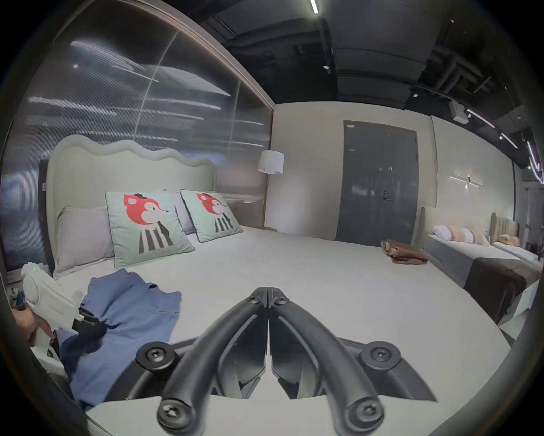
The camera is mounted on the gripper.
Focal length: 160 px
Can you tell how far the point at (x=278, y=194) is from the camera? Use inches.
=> Close to 117.8 inches.
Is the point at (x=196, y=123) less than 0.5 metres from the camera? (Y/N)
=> N
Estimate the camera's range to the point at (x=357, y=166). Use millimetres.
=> I'd say 2428 millimetres.
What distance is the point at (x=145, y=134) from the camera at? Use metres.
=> Around 0.856 metres.
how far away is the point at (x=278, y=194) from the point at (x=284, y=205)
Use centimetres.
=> That's roughly 24.4 centimetres.
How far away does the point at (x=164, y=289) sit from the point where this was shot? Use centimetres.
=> Approximately 41.0 centimetres.
